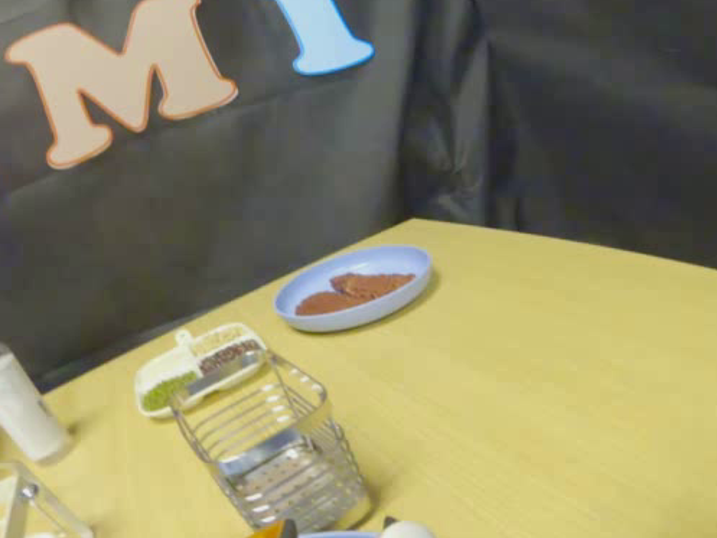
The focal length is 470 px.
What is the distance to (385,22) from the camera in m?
0.886

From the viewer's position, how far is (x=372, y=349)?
465 millimetres

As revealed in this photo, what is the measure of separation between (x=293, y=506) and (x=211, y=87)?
83.5 cm

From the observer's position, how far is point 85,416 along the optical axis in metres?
0.508

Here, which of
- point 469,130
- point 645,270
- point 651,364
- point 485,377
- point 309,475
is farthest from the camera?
point 469,130

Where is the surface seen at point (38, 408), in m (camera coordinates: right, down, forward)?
(-0.347, 0.157, 0.403)

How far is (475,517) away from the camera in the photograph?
23.4 cm

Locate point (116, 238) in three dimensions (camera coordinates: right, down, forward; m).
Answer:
(-0.436, -0.078, 0.780)

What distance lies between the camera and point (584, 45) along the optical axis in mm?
780

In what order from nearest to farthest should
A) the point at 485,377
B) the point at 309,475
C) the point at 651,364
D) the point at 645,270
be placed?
the point at 309,475
the point at 651,364
the point at 485,377
the point at 645,270

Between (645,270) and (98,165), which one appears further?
(98,165)

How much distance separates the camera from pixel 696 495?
0.185m

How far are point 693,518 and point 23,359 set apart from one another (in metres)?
0.990

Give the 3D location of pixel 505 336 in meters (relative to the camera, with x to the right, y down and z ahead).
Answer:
(0.136, 0.068, 0.416)

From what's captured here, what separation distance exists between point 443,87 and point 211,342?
30.52 inches

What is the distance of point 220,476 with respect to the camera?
21.7 centimetres

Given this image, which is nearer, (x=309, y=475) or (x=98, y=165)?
(x=309, y=475)

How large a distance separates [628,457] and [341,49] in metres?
0.940

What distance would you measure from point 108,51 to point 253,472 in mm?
870

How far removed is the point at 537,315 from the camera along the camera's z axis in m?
0.435

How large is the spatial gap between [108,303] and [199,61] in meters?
0.554

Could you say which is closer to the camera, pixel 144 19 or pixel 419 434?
pixel 419 434

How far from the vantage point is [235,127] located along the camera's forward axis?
0.844 meters
